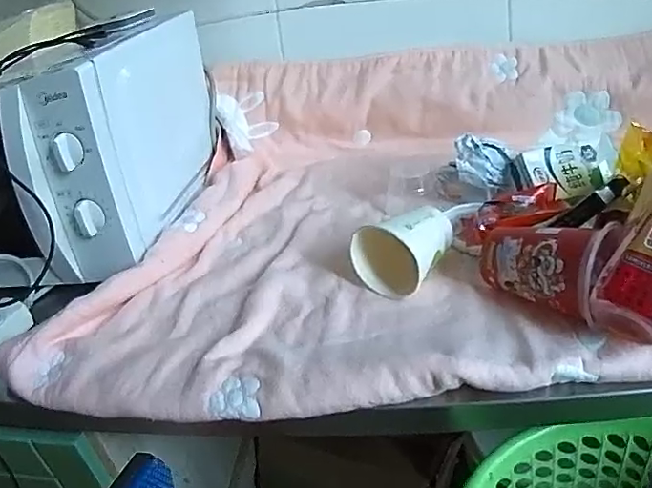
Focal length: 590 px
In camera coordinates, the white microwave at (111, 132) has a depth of 510 millimetres.
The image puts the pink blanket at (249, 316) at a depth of 514 millimetres.
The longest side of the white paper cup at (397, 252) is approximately 95 millimetres.
